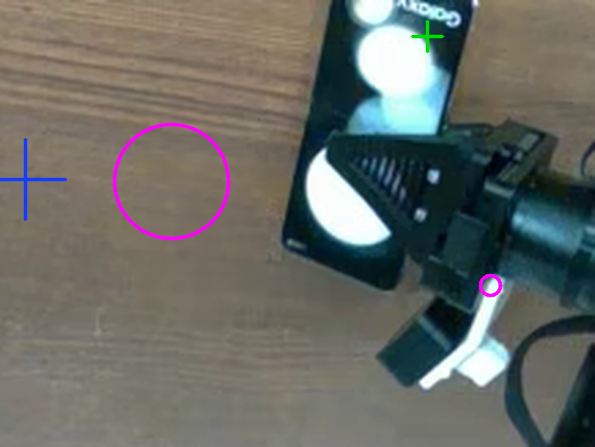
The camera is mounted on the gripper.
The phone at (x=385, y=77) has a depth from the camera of 45.3 cm.
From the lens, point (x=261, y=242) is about 50.9 cm away.
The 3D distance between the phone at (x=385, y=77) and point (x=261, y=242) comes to 12.1 cm.
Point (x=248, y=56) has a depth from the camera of 44.7 cm.
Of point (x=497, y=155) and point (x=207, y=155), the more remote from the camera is point (x=207, y=155).
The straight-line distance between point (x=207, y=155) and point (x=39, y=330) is 14.4 cm.
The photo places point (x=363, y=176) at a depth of 42.7 cm.
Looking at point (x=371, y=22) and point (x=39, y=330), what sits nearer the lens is point (x=371, y=22).
